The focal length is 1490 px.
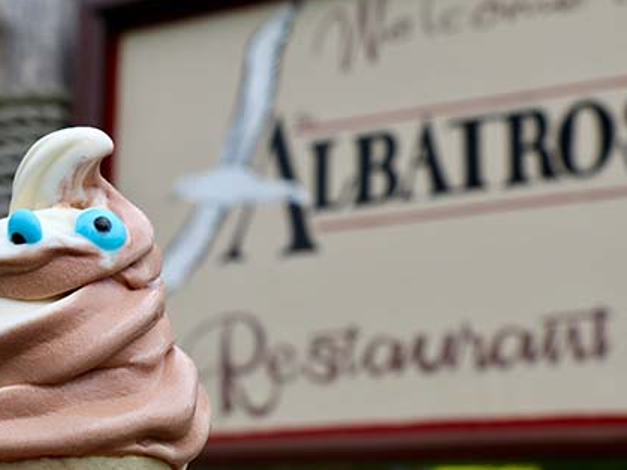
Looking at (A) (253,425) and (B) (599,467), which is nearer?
(A) (253,425)

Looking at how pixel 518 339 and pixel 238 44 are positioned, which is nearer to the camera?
pixel 518 339

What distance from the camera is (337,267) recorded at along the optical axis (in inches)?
163

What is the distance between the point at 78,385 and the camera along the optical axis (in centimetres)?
182

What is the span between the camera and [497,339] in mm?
3842

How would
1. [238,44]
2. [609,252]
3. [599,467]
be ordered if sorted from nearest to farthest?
[609,252] < [238,44] < [599,467]

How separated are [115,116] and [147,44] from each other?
0.25 metres

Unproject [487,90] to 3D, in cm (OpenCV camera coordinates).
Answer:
(47, -39, 403)

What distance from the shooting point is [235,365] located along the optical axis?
4237mm

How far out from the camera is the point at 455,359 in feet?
12.8

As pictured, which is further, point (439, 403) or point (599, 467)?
point (599, 467)

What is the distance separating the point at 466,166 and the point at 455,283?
320mm

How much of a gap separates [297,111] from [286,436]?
947 mm

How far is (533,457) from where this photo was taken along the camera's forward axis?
3740 millimetres

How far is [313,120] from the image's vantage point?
4.30 m

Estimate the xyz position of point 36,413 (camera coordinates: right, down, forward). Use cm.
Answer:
(-33, 21, 178)

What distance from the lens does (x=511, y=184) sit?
3.93 meters

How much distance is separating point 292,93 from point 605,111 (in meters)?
0.97

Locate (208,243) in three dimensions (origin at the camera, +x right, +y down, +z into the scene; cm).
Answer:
(-31, 2, 438)

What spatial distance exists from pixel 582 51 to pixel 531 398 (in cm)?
92

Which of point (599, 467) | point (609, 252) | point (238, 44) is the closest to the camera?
point (609, 252)

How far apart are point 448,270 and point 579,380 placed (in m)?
0.47

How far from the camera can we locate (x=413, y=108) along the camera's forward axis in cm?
413
